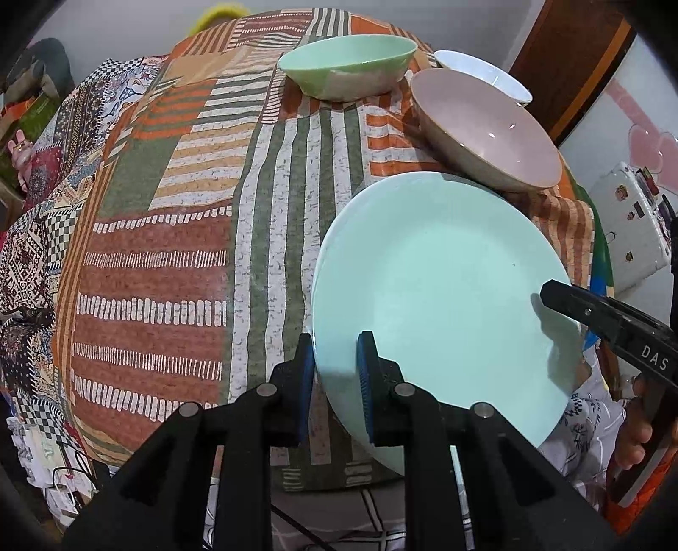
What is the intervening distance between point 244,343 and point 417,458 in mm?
124

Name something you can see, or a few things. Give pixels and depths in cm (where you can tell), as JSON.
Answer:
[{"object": "round mint-green plate", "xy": [441, 292], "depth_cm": 14.3}, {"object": "light green bowl", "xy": [348, 63]}]

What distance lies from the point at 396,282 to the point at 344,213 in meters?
0.046

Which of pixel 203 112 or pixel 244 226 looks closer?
pixel 244 226

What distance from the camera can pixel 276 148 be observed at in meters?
0.193

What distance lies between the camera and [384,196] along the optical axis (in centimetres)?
14.4

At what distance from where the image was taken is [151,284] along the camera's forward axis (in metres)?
0.151

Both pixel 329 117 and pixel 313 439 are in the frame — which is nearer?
pixel 313 439

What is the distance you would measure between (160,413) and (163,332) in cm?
5.6

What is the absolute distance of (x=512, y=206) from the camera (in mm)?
158

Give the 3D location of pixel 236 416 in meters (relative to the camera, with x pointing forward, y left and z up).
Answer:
(0.063, 0.030, -0.041)

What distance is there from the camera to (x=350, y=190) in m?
0.170

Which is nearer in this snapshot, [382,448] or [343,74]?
[382,448]

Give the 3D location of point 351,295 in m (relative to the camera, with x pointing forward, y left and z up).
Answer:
(0.125, -0.006, -0.010)

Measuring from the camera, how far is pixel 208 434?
0.197 feet

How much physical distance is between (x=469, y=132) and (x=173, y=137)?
0.301m

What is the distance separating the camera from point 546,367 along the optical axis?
0.407ft

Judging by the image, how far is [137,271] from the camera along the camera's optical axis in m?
0.151
